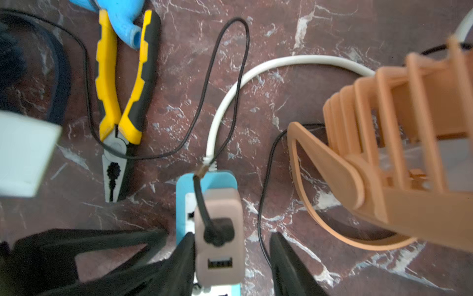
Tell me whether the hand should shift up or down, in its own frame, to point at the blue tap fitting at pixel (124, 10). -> Up.
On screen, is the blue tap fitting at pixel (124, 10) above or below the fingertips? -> Above.
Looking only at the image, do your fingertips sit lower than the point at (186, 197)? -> Yes.
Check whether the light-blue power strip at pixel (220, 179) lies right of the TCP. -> No.
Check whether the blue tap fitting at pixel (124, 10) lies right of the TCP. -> No.
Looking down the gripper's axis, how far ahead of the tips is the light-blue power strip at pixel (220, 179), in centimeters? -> About 4.6 centimeters.
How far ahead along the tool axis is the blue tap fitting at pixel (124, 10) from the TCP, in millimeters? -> About 133 millimeters.
